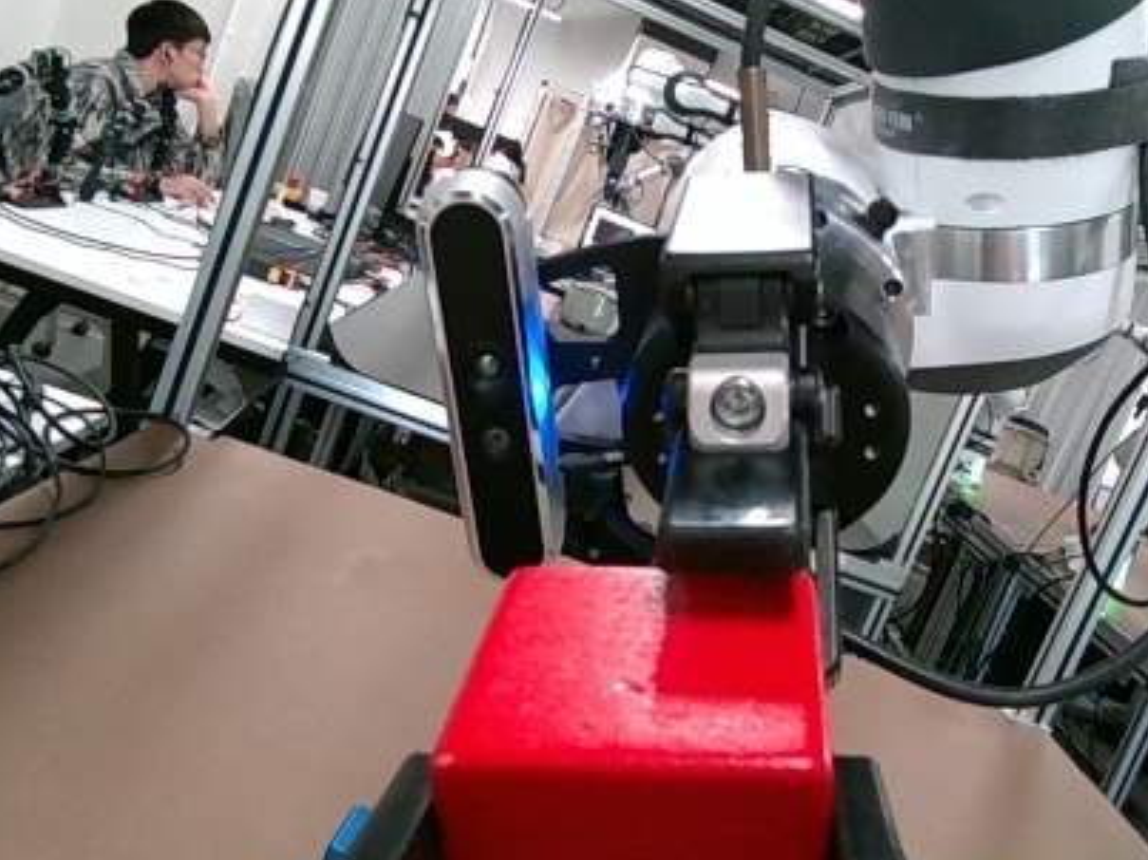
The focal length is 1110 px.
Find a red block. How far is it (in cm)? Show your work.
Pixel: (630, 767)
Opposite edges: (436, 805), (829, 813)
Size in pixels = sqrt((829 - 436)**2 + (813 - 805)**2) = 393 px
Physical size ~ 4.8 cm
Depth = focal length * physical size / size in pixels = 1110 * 4.8 / 393 = 13.6 cm
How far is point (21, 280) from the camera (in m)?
2.001
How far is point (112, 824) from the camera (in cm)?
63.9
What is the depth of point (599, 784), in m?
0.132
